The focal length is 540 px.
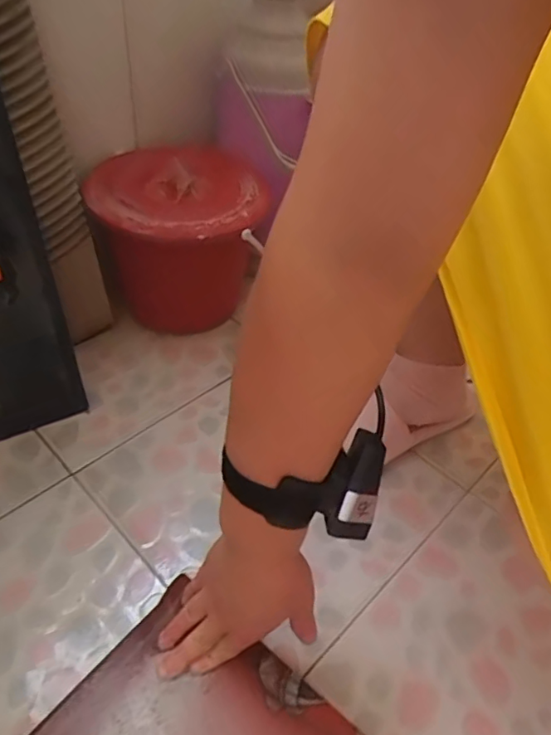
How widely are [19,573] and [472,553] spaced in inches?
17.14

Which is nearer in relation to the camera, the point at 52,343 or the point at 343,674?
the point at 343,674

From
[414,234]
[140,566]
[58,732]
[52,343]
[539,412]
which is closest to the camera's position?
[414,234]

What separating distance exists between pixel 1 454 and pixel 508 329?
529 millimetres

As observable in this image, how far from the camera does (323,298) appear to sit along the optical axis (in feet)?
0.855

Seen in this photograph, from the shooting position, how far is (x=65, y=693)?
1.415 feet

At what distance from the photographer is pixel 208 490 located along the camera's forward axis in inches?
22.79

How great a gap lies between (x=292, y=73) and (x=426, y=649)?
0.658 m

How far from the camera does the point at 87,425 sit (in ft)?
2.029

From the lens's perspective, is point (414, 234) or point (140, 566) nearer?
point (414, 234)

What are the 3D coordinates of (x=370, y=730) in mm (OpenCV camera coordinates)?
(75, 287, 427)

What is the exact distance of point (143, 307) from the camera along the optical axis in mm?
644

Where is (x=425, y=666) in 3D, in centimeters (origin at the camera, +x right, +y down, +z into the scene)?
(12.9, 25.7, 46.5)

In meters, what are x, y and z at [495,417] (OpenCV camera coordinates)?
(0.127, 0.029, 0.311)

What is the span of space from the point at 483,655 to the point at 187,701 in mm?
254

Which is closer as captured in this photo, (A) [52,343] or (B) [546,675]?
(B) [546,675]

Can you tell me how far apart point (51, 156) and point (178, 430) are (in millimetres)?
340

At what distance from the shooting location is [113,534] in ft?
1.753

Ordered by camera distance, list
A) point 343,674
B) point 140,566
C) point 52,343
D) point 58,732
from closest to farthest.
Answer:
point 58,732
point 343,674
point 140,566
point 52,343

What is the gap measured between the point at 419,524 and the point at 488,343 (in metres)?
0.308

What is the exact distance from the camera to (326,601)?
0.499 meters

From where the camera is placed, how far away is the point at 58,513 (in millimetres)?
548

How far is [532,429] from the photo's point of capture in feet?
0.980
